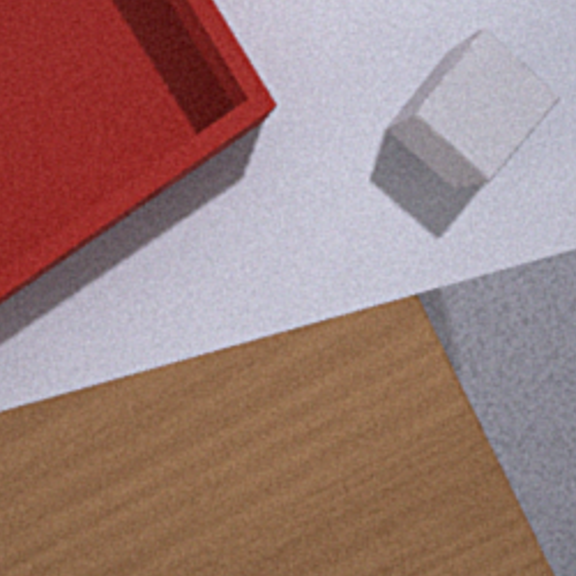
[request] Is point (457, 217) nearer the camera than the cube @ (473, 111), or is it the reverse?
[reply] The cube @ (473, 111).
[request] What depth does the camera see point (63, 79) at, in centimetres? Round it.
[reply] 25 centimetres.
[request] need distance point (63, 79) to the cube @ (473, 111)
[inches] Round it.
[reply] 5 inches.
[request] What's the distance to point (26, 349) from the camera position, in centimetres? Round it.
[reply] 26 centimetres.
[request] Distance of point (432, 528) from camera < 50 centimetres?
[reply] Yes.
